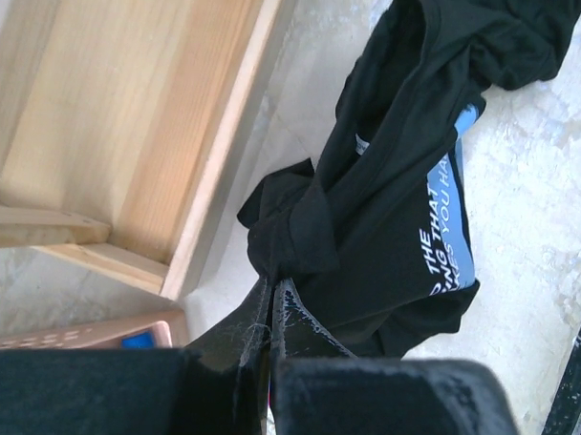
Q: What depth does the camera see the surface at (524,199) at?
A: approx. 13.7 in
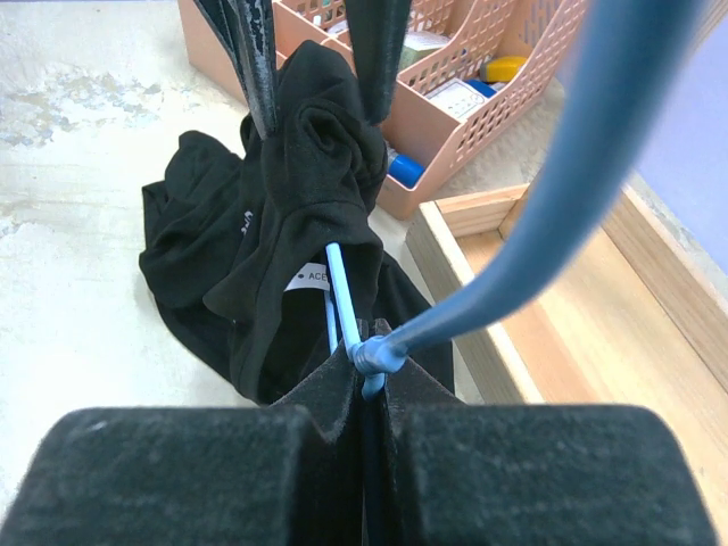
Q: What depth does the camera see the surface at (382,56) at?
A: approx. 5.4 in
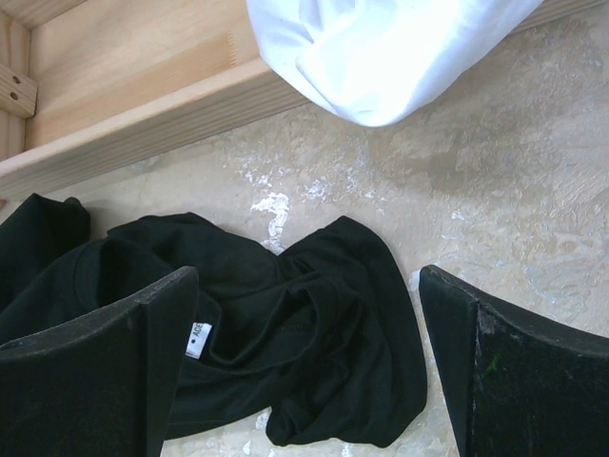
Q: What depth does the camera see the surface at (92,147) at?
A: approx. 12.9 in
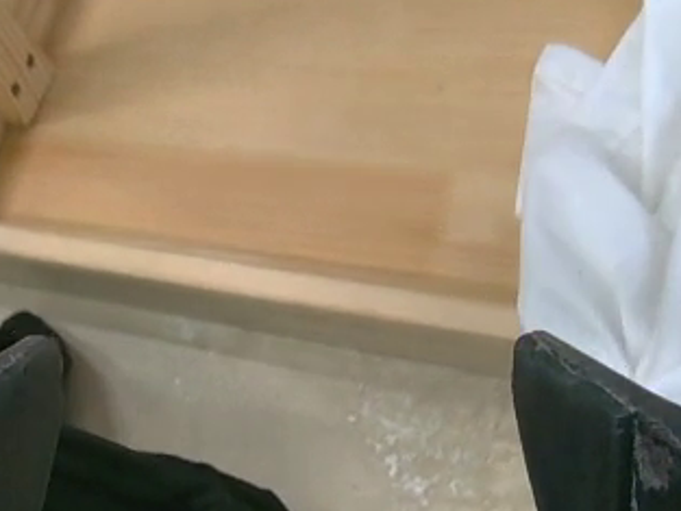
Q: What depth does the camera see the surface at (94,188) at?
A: approx. 18.9 in
